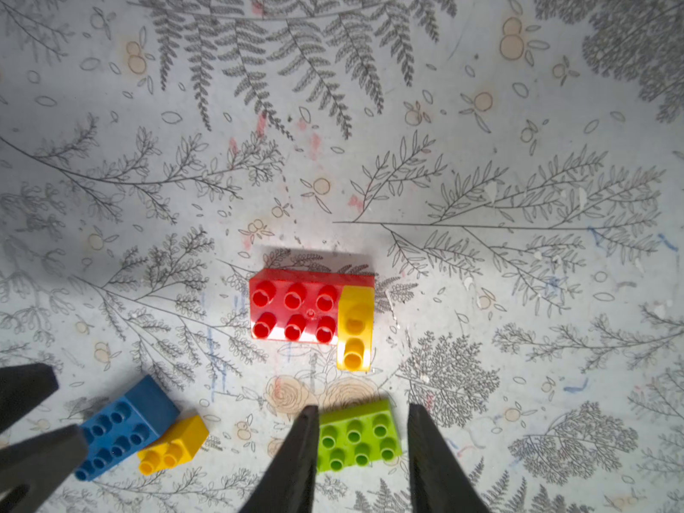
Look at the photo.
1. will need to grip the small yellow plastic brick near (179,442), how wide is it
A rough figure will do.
About 0.02m
